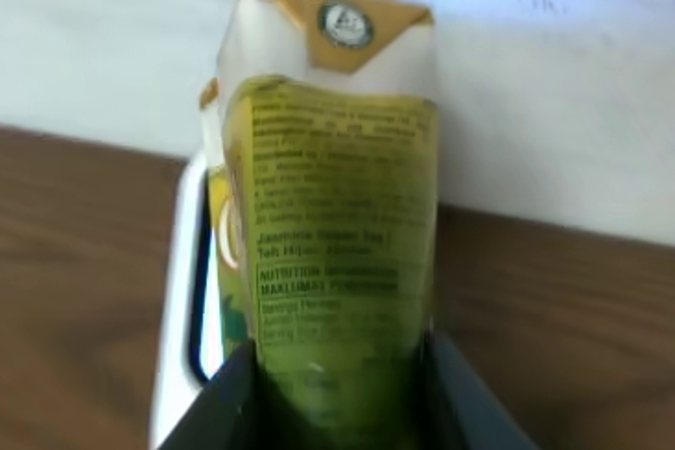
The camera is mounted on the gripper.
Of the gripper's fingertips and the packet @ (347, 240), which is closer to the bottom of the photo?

The gripper's fingertips.

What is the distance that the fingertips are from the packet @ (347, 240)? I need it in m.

0.029 meters.

